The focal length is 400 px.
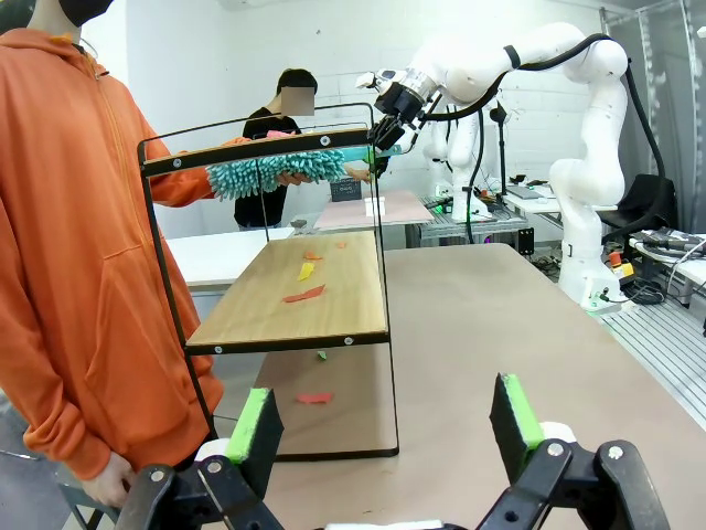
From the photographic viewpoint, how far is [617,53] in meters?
0.684

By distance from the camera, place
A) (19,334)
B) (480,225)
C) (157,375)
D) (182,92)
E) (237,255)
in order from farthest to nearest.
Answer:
(182,92)
(480,225)
(237,255)
(157,375)
(19,334)

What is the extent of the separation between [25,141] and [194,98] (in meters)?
2.558

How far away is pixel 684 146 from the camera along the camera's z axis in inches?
105.96

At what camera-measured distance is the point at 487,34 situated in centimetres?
323.9

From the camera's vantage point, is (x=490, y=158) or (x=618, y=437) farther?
(x=490, y=158)

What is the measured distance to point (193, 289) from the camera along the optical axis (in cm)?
107.9

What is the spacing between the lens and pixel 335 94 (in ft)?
11.221

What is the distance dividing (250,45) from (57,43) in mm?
3434

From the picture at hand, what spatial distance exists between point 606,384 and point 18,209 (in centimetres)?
78.5

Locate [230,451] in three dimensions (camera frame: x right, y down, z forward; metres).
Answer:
(-0.035, 0.052, 0.104)

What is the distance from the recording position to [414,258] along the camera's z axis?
3.504ft

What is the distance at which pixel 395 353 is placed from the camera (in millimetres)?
626

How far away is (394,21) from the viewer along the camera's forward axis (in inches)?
126.57

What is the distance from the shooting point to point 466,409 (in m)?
0.478

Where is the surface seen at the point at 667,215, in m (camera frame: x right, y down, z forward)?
(2.195, -0.385, 2.153)

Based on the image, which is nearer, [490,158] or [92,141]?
[92,141]

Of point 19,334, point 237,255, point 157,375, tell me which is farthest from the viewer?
point 237,255

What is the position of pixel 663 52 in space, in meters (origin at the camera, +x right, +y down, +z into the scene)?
(2.876, -2.024, 2.464)

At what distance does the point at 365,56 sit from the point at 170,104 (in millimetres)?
1954

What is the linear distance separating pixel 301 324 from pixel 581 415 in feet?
1.198

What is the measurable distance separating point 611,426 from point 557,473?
435 millimetres

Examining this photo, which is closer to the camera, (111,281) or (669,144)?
(111,281)
